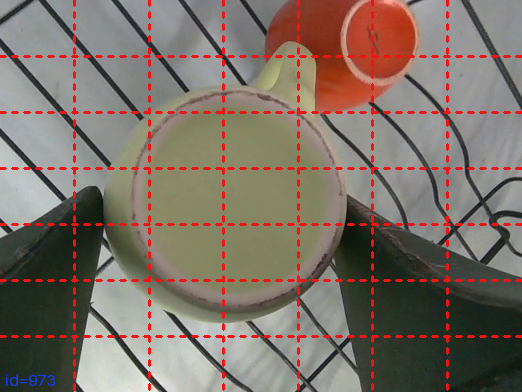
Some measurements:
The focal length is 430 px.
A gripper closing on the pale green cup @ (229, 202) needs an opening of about 64 millimetres.
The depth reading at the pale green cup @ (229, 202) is 109 millimetres.
